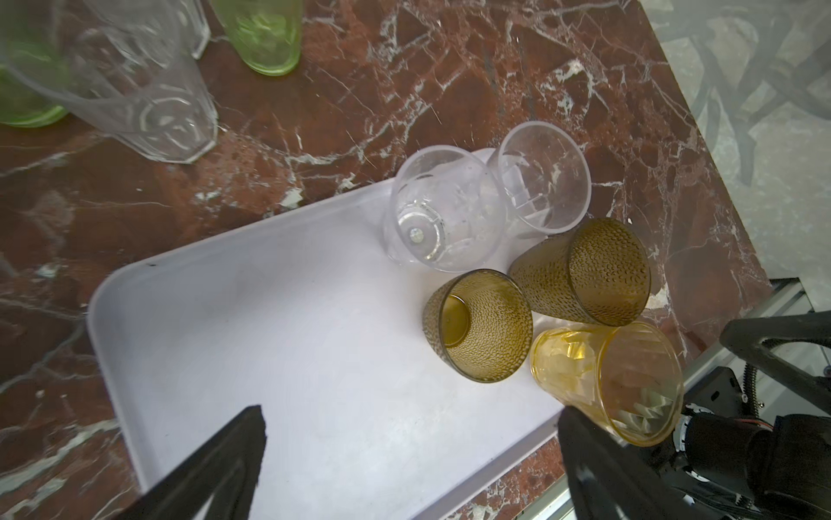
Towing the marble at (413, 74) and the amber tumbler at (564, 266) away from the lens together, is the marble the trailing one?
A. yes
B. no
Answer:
B
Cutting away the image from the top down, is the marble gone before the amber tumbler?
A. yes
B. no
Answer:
A
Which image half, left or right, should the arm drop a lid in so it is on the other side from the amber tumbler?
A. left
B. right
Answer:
A
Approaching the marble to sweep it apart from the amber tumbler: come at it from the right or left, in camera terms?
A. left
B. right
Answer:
B
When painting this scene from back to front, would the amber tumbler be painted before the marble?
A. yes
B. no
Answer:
B
